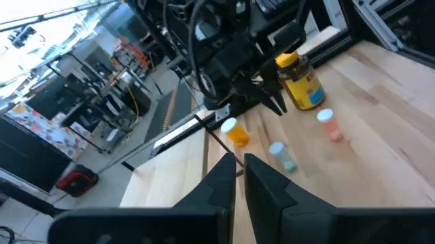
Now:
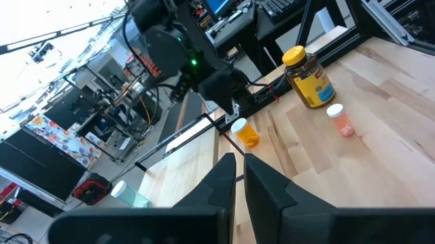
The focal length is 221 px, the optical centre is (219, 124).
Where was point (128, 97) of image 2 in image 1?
[116, 88]
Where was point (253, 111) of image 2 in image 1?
[243, 110]
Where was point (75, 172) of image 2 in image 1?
[59, 163]
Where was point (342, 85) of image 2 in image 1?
[333, 88]
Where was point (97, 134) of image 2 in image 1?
[83, 124]
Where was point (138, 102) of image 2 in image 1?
[127, 92]
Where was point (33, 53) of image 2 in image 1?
[13, 37]
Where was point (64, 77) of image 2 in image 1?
[47, 64]
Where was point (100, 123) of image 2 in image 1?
[87, 113]
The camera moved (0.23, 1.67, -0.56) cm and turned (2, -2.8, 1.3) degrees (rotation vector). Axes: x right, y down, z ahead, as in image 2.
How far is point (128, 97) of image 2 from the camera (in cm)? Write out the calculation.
Match in image 1: (116, 88)
Lens distortion: small
Without the rotation = (116, 88) rotated by (-2, 2.8, -1.3) degrees = (129, 99)
Shift in y = 99 - 97 = 2 px, too small to triangulate
Depth by eye ~ 425.6 cm
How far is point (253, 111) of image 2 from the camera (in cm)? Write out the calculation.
Match in image 1: (243, 110)
Lens distortion: small
Without the rotation = (243, 110) rotated by (-2, 2.8, -1.3) degrees = (254, 117)
Shift in y = 117 - 111 = 6 px, too small to triangulate
Depth by eye ~ 64.2 cm
